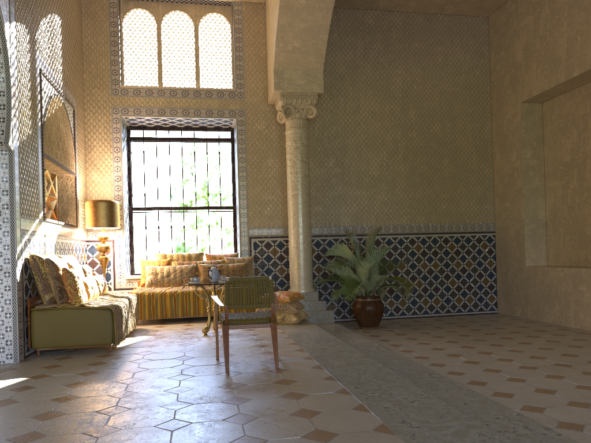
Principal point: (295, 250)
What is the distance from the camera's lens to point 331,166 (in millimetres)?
13490

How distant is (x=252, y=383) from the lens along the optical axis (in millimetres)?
5911

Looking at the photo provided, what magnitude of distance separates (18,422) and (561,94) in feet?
42.9

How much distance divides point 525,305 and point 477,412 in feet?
29.1

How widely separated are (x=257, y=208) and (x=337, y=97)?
365 cm

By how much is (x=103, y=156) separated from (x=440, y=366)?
9191 millimetres

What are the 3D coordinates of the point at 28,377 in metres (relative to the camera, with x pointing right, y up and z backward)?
(-3.42, -1.63, -6.54)

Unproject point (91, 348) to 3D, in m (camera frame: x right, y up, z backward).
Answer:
(-3.40, -1.64, -8.51)

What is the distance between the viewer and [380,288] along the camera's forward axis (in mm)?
12358

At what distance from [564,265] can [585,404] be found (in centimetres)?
747

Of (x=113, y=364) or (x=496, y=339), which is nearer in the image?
(x=113, y=364)

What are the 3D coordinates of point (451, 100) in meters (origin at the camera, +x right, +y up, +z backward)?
(4.32, 4.14, -14.15)

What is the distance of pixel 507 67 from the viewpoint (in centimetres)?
1358

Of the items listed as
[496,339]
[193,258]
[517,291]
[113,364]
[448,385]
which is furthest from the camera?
[517,291]

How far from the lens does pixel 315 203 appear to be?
528 inches

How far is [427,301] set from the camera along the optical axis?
1396 centimetres

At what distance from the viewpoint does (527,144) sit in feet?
42.9

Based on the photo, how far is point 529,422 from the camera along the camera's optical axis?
192 inches

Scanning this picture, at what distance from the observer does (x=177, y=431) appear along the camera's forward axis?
4358 mm

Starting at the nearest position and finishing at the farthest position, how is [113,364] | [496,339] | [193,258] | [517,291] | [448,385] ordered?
[448,385]
[113,364]
[496,339]
[193,258]
[517,291]

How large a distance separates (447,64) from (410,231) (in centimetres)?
473

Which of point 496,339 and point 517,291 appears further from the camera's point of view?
point 517,291

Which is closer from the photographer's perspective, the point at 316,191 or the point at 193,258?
the point at 193,258
